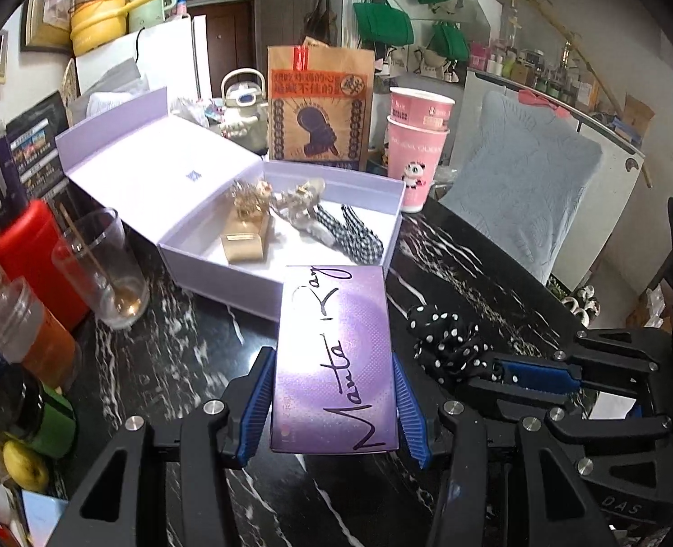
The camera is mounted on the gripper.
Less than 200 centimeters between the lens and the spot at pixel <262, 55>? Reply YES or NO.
NO
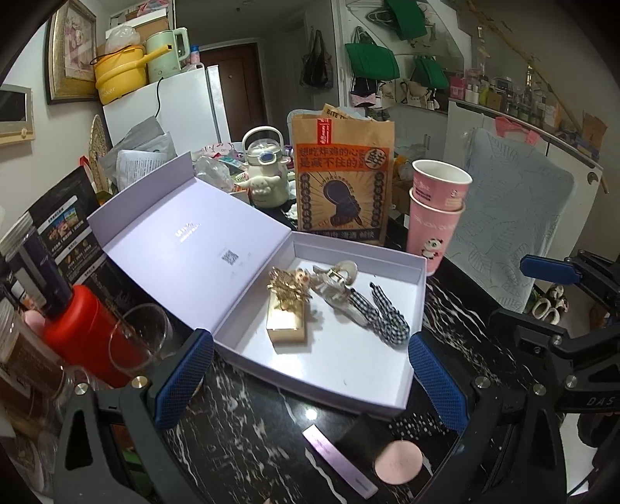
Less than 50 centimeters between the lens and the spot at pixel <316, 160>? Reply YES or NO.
YES
